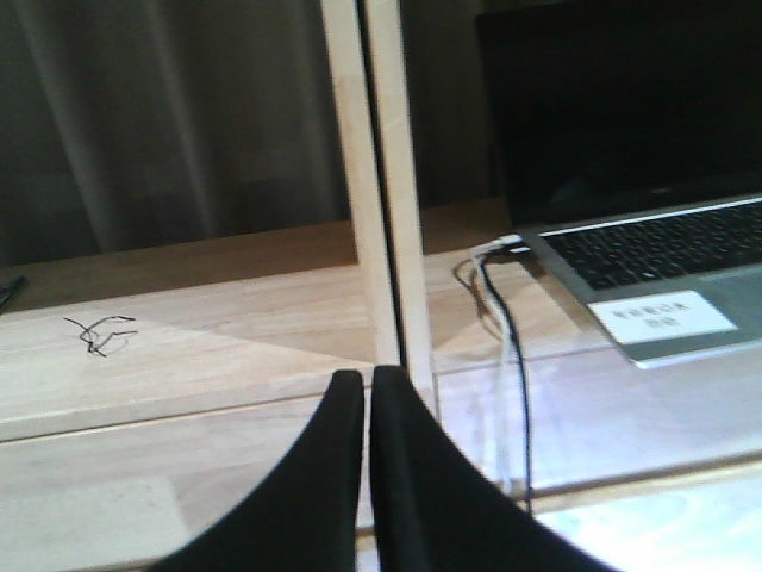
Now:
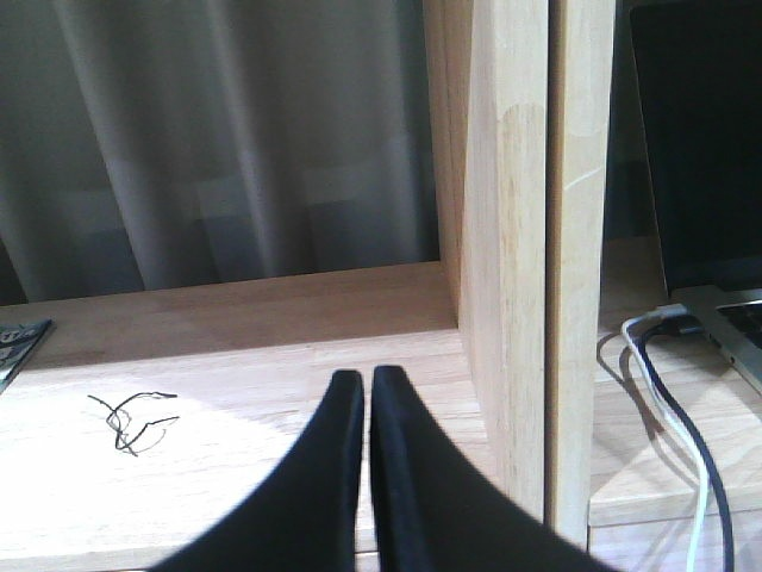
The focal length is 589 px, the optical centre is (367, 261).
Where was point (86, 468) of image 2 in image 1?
[65, 367]
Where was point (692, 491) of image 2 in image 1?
[499, 343]
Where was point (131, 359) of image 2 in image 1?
[95, 299]
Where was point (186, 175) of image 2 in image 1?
[135, 156]
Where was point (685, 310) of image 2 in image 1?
[519, 238]
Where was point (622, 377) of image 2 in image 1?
[469, 284]
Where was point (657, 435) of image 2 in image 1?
[484, 315]
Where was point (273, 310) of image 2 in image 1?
[212, 260]
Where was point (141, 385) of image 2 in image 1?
[105, 314]
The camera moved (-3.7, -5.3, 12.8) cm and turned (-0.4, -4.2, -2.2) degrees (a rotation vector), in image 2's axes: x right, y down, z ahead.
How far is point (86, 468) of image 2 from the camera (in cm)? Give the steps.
Same point in image 1: (65, 367)
Lens distortion: small
Corrected for the turn = (65, 367) rotated by (0.4, 4.2, 2.2) degrees = (114, 349)
Disparity in y = 349 - 468 = -119 px
Pixels from centre = 349 - 261 = 88 px
Depth = (focal length × move down - pixels from centre × move ahead) / disparity = (589 × (-5.3) - 88 × 12.8) / (-119) = (-3121.7 - 1126.4) / (-119) = -4248.1 / (-119) = 35.7 cm
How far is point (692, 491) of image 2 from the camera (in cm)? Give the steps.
Same point in image 1: (499, 343)
Lens distortion: small
Corrected for the turn = (499, 343) rotated by (0.4, 4.2, 2.2) degrees = (542, 346)
Disparity in x = 542 - 692 = -150 px
Pixels from centre = 542 - 367 = 175 px
Depth = (focal length × move right - pixels from centre × move ahead) / disparity = (589 × (-3.7) - 175 × 12.8) / (-150) = (-2179.3 - 2240) / (-150) = -4419.3 / (-150) = 29.5 cm
